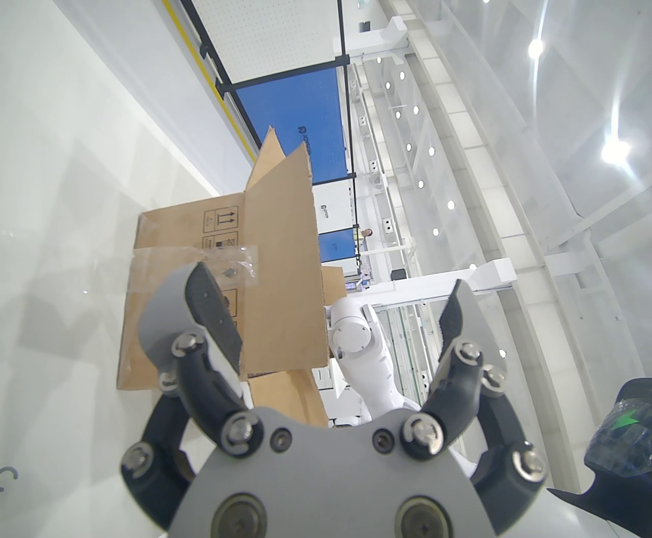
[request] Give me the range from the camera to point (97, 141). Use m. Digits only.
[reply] 0.28
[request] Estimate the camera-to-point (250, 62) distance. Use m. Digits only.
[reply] 1.91
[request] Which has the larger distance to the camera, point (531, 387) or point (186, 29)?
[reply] point (531, 387)
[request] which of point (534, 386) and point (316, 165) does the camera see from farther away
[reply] point (534, 386)
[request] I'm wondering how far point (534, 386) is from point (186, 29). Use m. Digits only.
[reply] 6.65
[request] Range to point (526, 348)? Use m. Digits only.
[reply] 4.31
